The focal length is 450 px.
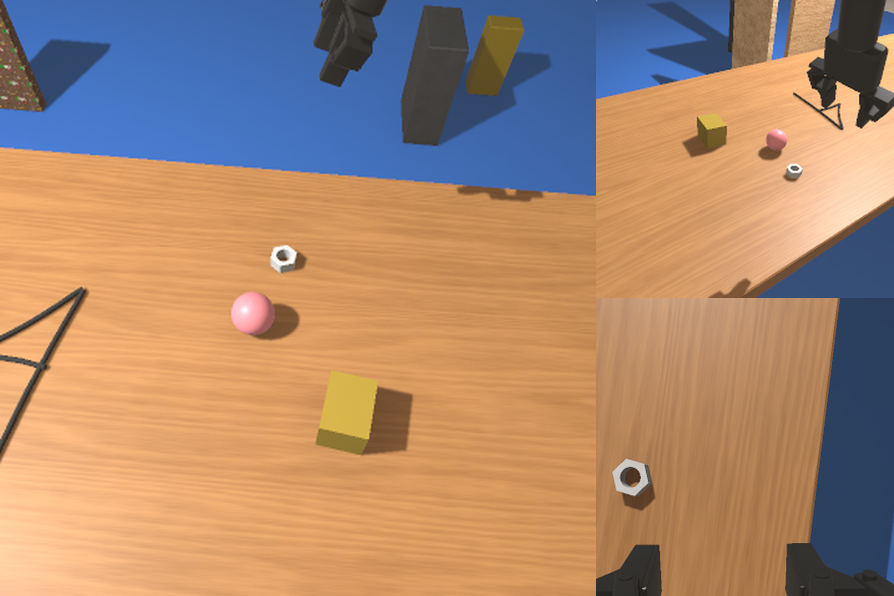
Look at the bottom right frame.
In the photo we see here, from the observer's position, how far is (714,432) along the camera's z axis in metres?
0.359

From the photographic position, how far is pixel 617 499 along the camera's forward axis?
0.356m

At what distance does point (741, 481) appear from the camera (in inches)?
13.94

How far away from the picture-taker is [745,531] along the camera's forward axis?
350mm

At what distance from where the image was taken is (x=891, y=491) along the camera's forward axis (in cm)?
108.9

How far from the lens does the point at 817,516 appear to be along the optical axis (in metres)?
1.089

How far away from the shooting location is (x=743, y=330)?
1.200 ft

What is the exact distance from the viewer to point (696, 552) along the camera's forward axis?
35.0cm
